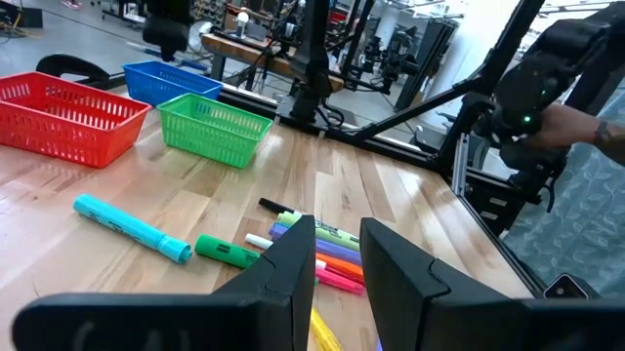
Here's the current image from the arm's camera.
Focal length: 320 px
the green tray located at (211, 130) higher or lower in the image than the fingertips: higher
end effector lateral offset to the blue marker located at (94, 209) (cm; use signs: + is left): 22.2
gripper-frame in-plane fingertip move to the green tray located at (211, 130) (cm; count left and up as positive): [16.0, -3.3]
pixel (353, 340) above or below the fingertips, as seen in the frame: below
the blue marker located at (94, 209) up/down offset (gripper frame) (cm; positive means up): -7.4
